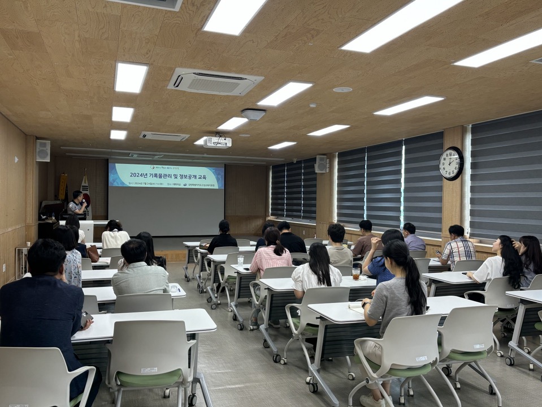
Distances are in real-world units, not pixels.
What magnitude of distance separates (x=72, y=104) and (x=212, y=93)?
7.17ft

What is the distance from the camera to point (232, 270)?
607cm

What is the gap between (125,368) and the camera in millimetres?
2525

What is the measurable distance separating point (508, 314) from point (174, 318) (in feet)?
11.5

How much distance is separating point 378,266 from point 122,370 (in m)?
2.44

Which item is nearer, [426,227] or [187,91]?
[187,91]

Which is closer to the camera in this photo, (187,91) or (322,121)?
(187,91)

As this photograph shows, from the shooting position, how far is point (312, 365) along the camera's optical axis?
3.58m

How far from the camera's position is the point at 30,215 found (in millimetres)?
8901

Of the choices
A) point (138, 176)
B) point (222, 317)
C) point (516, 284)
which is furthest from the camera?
point (138, 176)

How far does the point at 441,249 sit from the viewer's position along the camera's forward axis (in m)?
7.78

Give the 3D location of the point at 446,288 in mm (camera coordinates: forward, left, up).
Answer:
(5174, -2105, -1022)

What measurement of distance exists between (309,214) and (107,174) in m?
6.75

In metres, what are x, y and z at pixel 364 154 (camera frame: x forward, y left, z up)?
(10.37, -2.24, 1.18)

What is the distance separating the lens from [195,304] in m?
6.41

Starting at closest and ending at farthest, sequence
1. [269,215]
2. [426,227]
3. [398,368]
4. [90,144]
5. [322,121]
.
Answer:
[398,368] < [322,121] < [426,227] < [90,144] < [269,215]

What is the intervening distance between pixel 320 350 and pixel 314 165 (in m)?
9.53

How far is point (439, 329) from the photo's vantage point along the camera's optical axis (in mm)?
2977

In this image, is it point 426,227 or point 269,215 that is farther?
point 269,215

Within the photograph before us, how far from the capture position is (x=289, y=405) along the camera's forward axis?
327 centimetres

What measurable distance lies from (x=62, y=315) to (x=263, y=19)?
2.34 meters

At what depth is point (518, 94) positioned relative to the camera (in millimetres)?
5218

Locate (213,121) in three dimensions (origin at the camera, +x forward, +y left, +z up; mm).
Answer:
(7130, 942, 1343)
